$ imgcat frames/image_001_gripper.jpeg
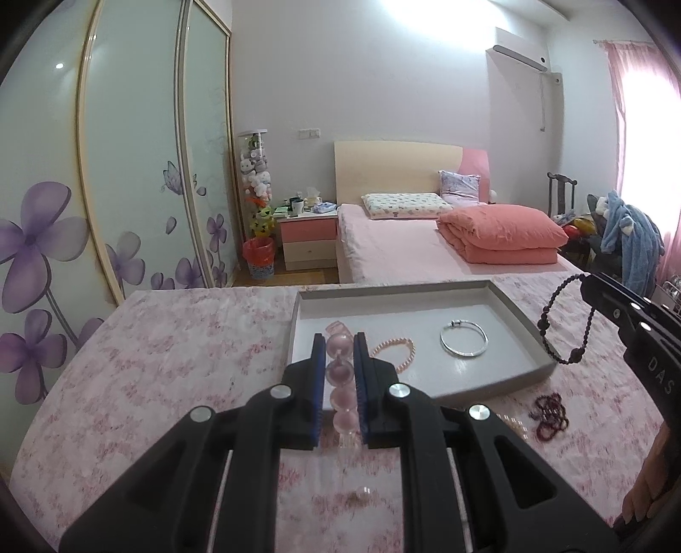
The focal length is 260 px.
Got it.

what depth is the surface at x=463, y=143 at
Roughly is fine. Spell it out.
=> Two thousand forty millimetres.
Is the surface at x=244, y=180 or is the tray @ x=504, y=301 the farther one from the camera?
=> The surface at x=244, y=180.
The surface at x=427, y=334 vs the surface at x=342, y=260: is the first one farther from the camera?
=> Nope.
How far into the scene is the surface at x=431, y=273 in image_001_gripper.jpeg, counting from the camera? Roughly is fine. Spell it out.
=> One thousand one hundred forty-two millimetres.
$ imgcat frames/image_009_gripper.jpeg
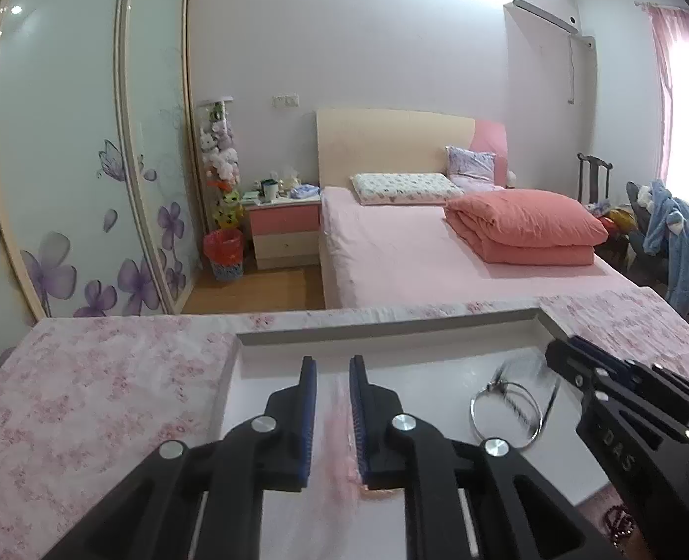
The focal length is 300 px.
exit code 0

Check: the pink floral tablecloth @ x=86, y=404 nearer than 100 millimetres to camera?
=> Nope.
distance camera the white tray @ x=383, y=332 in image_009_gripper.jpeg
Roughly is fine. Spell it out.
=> Two hundred seventy-seven millimetres.
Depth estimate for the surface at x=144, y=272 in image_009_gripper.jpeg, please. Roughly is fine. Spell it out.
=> One thousand two hundred fifty-seven millimetres.
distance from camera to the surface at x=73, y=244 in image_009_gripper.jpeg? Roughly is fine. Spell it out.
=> Seven hundred forty-one millimetres.
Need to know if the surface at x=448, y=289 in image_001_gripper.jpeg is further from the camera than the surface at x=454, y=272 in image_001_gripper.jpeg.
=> Nope.
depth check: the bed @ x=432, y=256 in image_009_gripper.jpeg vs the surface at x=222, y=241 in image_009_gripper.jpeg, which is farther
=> The surface at x=222, y=241 in image_009_gripper.jpeg.
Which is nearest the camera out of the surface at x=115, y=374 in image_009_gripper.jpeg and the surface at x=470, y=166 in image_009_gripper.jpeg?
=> The surface at x=115, y=374 in image_009_gripper.jpeg.
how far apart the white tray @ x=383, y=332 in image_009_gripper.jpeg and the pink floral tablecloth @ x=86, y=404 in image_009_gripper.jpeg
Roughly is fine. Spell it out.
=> Three hundred twelve millimetres.
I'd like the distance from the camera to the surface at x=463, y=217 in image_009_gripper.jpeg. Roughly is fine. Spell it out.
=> One thousand three hundred forty-one millimetres.
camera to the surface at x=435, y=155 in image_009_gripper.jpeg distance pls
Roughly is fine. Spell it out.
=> Two thousand twelve millimetres.
